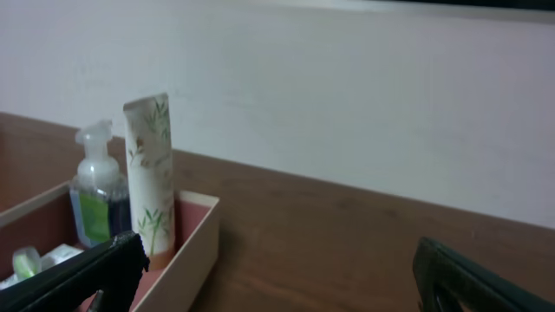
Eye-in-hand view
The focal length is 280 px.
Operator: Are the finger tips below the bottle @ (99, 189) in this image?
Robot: Yes.
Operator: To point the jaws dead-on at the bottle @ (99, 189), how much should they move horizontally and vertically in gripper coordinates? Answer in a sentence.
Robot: In gripper coordinates, pointing the fingers straight at the bottle @ (99, 189) calls for a shift of 20.0 centimetres left and 9.5 centimetres down.
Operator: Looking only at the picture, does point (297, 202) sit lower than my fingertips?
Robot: No.
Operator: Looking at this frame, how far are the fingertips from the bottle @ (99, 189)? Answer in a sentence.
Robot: The gap from the gripper tips to the bottle @ (99, 189) is around 29.6 centimetres.
